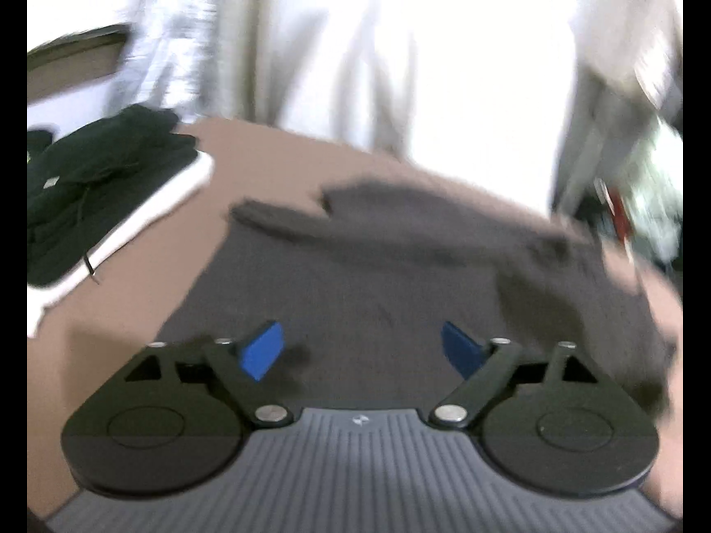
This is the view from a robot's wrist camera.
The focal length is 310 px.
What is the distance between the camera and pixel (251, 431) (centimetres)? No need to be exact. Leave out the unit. 6
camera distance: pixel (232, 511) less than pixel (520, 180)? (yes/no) Yes
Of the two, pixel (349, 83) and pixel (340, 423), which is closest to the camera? pixel (340, 423)
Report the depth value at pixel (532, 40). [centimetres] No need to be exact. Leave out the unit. 52
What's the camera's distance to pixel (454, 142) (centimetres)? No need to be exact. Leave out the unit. 68
